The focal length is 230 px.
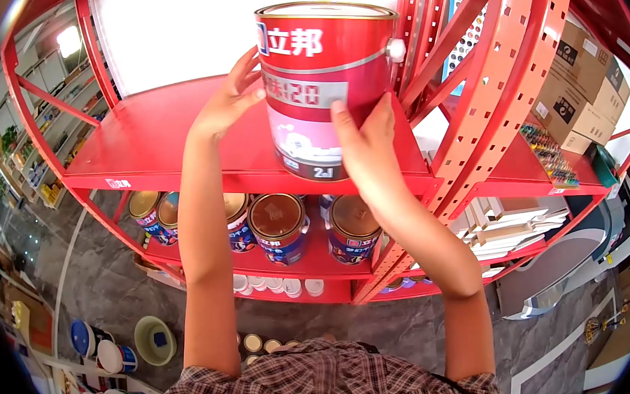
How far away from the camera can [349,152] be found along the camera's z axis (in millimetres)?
211

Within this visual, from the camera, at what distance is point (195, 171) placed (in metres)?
0.283

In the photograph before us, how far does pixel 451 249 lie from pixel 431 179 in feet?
0.508

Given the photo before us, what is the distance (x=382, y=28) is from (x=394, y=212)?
203 millimetres

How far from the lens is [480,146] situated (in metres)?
0.282

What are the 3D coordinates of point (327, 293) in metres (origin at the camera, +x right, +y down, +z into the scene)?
(0.077, 0.615, 1.376)

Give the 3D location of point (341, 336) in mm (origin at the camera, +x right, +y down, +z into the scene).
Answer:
(157, 879, 1249)

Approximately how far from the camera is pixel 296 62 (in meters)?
0.231

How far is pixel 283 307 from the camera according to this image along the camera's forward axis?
1399mm

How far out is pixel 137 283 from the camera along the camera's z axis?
147.9cm

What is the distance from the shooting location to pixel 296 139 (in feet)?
0.956

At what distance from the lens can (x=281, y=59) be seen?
230mm

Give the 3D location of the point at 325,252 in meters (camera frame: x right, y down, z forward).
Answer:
(0.039, 0.213, 0.860)

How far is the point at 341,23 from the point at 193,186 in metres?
0.273

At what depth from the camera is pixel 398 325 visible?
4.436 feet
